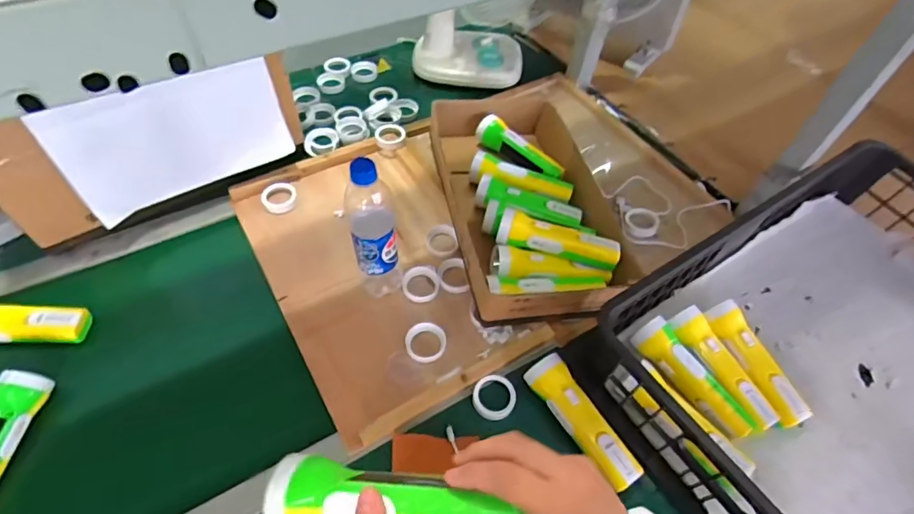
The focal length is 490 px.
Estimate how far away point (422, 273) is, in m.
0.71
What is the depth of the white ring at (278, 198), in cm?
79.2
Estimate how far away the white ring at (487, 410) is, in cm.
62.1
